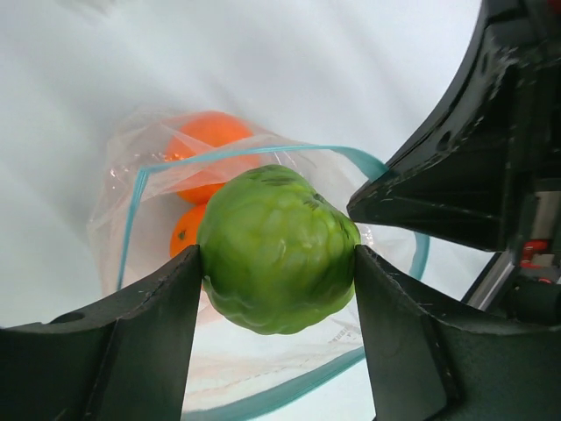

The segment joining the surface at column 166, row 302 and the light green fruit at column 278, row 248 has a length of four centimetres.
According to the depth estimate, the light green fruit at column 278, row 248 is twelve centimetres from the camera.
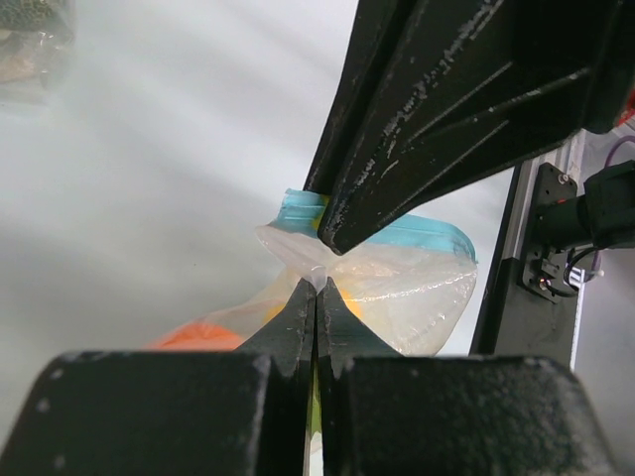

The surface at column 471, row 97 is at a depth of twelve centimetres.
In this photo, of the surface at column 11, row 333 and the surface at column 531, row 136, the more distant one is the surface at column 11, row 333.
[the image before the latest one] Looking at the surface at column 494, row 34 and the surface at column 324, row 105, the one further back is the surface at column 324, row 105.
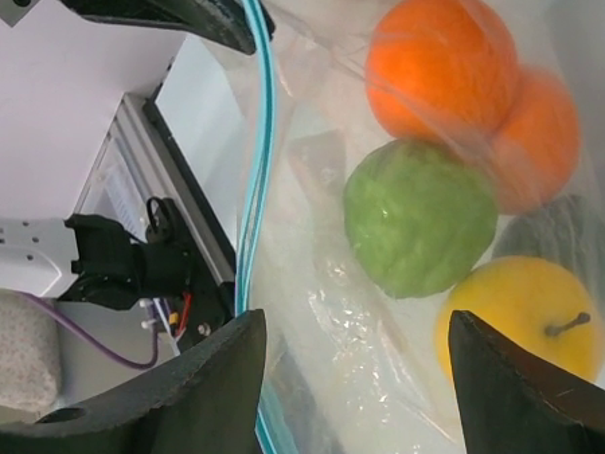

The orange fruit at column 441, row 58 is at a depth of twenty-three centimetres.
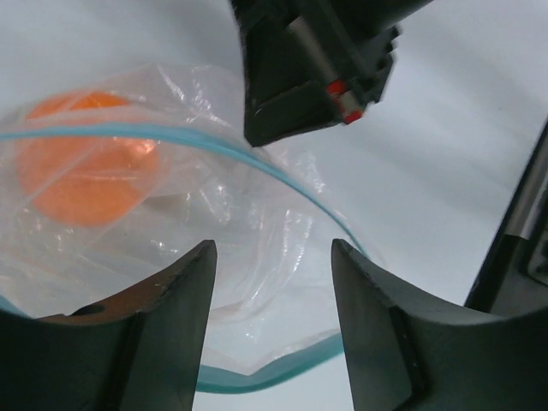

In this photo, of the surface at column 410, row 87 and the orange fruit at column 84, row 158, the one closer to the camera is the orange fruit at column 84, row 158.
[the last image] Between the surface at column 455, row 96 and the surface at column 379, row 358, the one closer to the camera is the surface at column 379, row 358.
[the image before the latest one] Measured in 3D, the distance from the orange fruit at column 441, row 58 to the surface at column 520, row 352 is seventeen centimetres.
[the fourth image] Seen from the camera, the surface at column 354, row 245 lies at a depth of twenty-nine centimetres.
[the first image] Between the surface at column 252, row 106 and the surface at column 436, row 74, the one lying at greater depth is the surface at column 436, row 74.
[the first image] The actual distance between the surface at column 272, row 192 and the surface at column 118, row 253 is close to twenty-two centimetres.
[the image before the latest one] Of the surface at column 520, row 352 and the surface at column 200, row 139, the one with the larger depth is the surface at column 200, row 139.
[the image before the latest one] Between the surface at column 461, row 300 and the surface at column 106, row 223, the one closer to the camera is the surface at column 461, row 300.
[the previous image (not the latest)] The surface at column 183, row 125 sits sixty-seven centimetres from the camera.
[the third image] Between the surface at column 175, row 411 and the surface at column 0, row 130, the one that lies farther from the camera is the surface at column 0, row 130.
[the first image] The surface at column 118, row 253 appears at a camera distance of thirty centimetres.
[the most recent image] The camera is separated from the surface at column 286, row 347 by twenty-eight centimetres.
